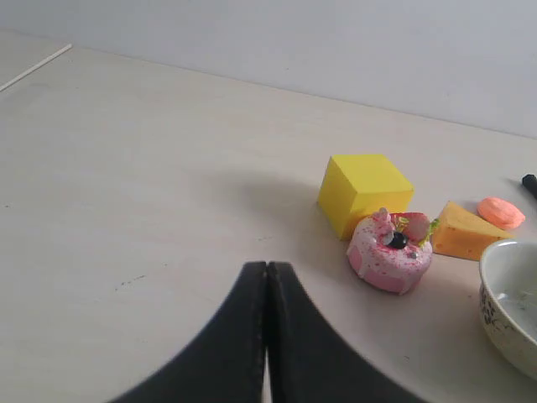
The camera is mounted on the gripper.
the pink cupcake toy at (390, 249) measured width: 0.066 m
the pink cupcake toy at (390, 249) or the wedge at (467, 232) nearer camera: The pink cupcake toy
